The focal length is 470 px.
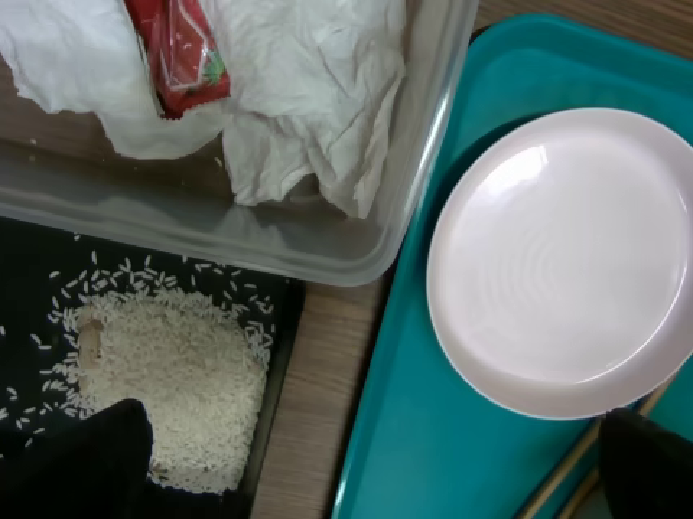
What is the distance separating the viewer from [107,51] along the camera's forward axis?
9.37 inches

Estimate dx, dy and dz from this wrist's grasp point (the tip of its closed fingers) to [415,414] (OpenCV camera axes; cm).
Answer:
(3.9, 6.6, 20.6)

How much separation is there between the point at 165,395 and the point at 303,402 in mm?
83

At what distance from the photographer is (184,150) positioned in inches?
9.80

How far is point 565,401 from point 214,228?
0.243 m

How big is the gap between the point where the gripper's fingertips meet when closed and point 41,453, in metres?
0.056

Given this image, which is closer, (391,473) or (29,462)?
(29,462)

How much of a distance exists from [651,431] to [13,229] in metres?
0.305

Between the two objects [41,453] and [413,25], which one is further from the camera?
[413,25]

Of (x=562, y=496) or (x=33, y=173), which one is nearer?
(x=33, y=173)

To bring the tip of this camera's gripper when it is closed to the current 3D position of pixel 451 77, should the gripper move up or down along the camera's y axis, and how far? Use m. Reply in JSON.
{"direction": "up", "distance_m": 0.101}

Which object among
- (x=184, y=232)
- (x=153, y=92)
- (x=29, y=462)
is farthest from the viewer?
(x=153, y=92)

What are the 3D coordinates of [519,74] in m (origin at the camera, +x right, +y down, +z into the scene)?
(0.099, -0.106, 0.262)

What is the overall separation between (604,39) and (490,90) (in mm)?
66

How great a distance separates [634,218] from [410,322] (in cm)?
15.4

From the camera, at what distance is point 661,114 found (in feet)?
0.884

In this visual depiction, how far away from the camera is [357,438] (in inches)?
11.62

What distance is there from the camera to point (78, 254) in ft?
0.888

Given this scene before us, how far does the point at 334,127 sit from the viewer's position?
0.763 ft

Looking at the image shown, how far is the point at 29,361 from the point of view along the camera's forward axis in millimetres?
281

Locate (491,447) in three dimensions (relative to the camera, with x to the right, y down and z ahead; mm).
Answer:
(98, 127, 309)

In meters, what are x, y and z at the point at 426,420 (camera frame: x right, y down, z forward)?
(0.052, 0.105, 0.302)

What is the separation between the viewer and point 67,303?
0.903 ft

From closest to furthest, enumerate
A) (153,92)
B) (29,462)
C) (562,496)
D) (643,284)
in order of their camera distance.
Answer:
(29,462) → (153,92) → (643,284) → (562,496)

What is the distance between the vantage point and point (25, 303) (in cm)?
27.4

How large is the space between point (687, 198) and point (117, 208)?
1.027 ft

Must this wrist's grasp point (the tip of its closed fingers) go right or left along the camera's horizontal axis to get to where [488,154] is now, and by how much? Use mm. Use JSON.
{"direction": "right", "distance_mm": 74}
